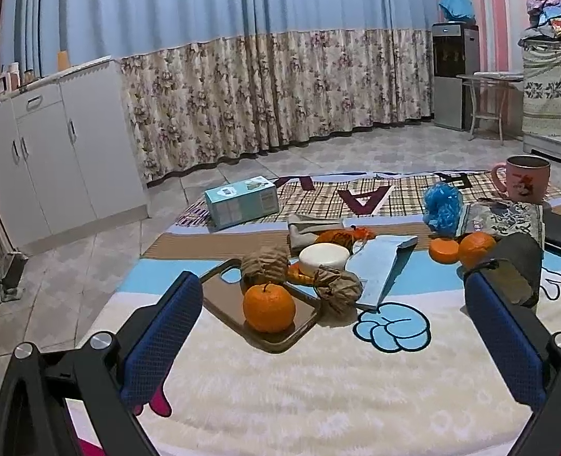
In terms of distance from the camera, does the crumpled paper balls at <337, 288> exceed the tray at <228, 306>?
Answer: No.
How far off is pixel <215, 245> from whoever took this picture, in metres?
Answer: About 0.47 m.
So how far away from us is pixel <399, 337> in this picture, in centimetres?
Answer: About 27 cm.
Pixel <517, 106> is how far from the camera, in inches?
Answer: About 80 in.
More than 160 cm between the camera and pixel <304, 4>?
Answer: Yes.
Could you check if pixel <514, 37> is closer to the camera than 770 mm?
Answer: No.
